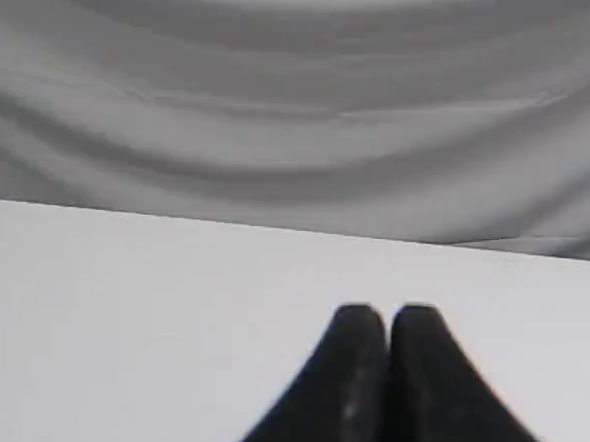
depth from camera for the spot at (235, 417)
A) 0.82 m
B) 0.51 m
B
depth from camera for the spot at (288, 226)
A) 1.38 m
B) 0.64 m
A
depth from camera for the spot at (87, 34)
A) 0.26 m
B) 0.75 m
C) 0.44 m
D) 1.26 m
D
depth from camera for the spot at (356, 49)
A) 0.74 m
B) 0.45 m
C) 1.23 m
D) 0.27 m
C
depth from camera for the spot at (499, 53)
A) 2.02 m
B) 0.44 m
C) 1.22 m
D) 0.73 m
C
depth from camera for the spot at (586, 222)
A) 0.63 m
B) 5.90 m
C) 1.33 m
D) 2.81 m
C
